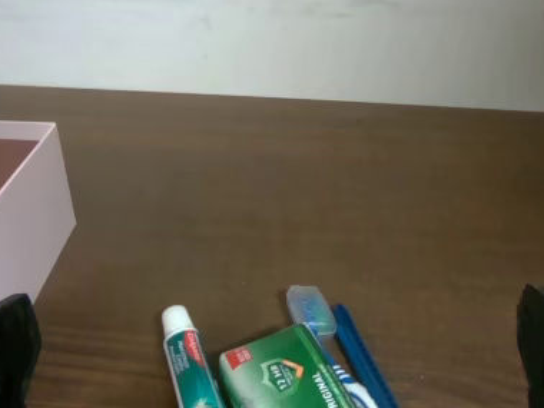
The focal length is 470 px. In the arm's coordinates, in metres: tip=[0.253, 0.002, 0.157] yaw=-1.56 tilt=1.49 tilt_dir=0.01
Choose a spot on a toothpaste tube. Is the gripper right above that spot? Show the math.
Toothpaste tube: pixel (189, 371)
Spot straight below the gripper: below the picture
Error right in the picture: about -0.033 m
Error up in the picture: about 0.092 m
Picture right, in the arm's axes = (cos(yaw), sin(yaw)) = (cos(-1.56), sin(-1.56)) = (0.011, -1.000)
Picture up, in the arm's axes = (-sin(yaw), cos(yaw)) = (1.000, 0.011)
Move = error right * picture right + error up * picture up = -0.033 * (0.011, -1.000) + 0.092 * (1.000, 0.011) = (0.092, 0.034) m
New position = tip + move = (0.253, 0.002) + (0.092, 0.034) = (0.345, 0.036) m
Length of the move = sqrt(0.092^2 + 0.034^2) = 0.098 m
Lined up (within 0.02 m)? 0.098 >= 0.02, so no
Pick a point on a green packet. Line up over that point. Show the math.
Green packet: pixel (275, 371)
Spot straight below the gripper: below the picture
Error right in the picture: about 0.013 m
Error up in the picture: about 0.088 m
Picture right, in the arm's axes = (cos(yaw), sin(yaw)) = (cos(-1.56), sin(-1.56)) = (0.011, -1.000)
Picture up, in the arm's axes = (-sin(yaw), cos(yaw)) = (1.000, 0.011)
Move = error right * picture right + error up * picture up = 0.013 * (0.011, -1.000) + 0.088 * (1.000, 0.011) = (0.088, -0.012) m
New position = tip + move = (0.253, 0.002) + (0.088, -0.012) = (0.341, -0.010) m
Length of the move = sqrt(0.088^2 + (-0.012)^2) = 0.089 m
Lined up before the move (within 0.02 m)? 0.089 >= 0.02, so no
